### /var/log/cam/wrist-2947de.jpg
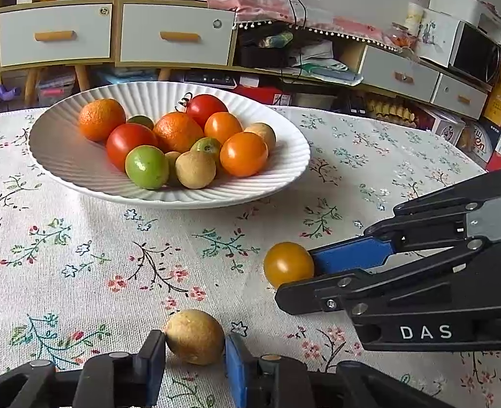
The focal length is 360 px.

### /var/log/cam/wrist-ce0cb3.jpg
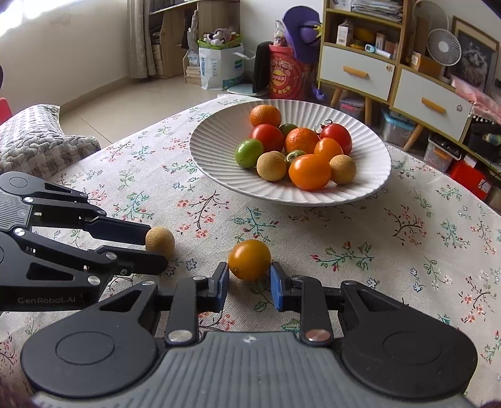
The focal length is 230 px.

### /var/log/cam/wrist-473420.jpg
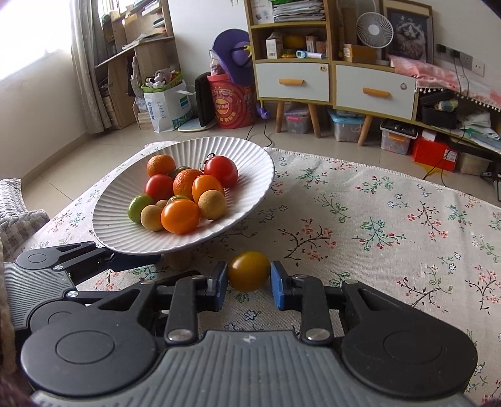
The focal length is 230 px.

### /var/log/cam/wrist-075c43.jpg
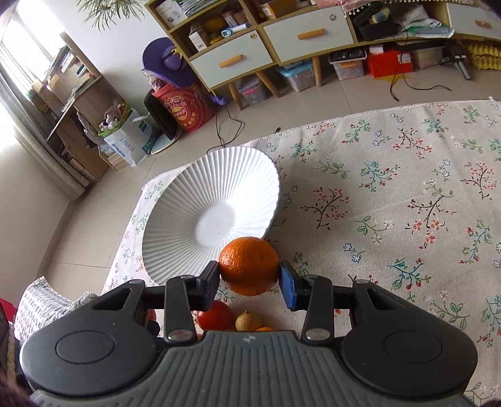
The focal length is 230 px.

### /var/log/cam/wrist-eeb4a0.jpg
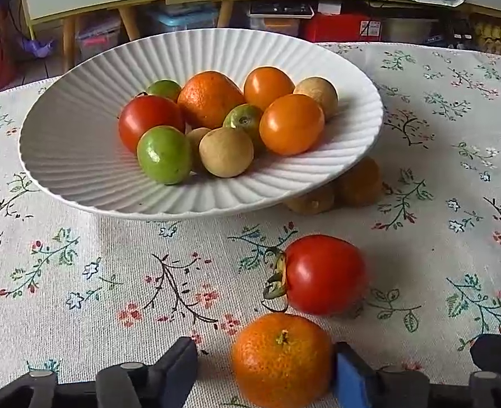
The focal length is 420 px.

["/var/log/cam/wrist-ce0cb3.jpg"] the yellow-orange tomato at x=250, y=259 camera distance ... 13.5 cm
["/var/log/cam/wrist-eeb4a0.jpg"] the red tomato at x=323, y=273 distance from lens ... 15.5 cm
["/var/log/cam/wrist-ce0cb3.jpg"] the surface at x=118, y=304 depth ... 7.1 cm
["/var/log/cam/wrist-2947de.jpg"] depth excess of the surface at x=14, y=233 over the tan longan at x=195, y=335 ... 5.4 cm
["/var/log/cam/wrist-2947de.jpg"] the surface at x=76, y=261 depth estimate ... 18.8 cm
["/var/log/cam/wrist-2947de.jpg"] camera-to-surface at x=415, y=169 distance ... 42.1 cm
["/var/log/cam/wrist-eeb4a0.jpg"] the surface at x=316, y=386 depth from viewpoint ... 12.6 cm
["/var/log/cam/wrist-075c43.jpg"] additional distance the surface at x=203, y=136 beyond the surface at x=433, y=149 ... 100.5 cm
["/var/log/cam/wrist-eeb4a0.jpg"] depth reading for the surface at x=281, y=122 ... 20.2 cm
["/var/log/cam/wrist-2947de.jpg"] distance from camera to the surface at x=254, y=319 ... 18.4 cm
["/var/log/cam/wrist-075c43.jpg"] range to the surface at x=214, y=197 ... 32.7 cm
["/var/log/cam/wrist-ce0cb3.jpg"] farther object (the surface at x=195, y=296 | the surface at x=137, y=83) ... the surface at x=137, y=83
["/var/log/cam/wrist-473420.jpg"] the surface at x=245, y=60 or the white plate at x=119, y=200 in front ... the white plate at x=119, y=200
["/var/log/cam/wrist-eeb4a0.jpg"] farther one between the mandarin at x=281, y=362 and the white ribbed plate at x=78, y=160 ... the white ribbed plate
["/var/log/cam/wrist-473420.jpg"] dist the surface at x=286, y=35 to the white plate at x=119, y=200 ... 113.4 cm
